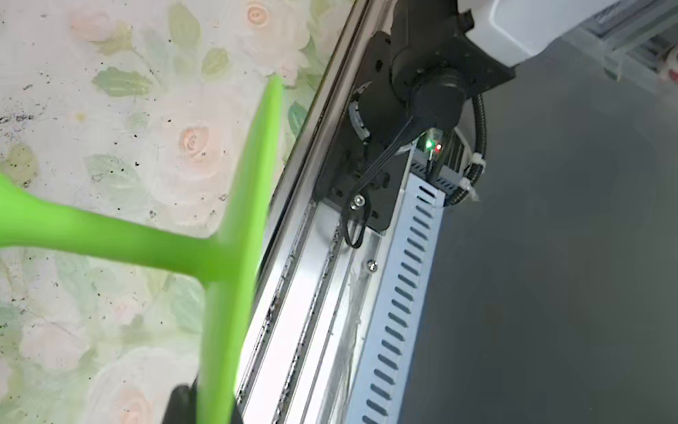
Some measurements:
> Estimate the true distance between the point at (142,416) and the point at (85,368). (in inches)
About 1.9 inches, straight-line.
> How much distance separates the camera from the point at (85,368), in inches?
Looks like 11.3 inches.
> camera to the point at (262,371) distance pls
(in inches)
Maybe 13.8 inches.
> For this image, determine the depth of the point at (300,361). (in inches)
I'd estimate 14.6 inches.
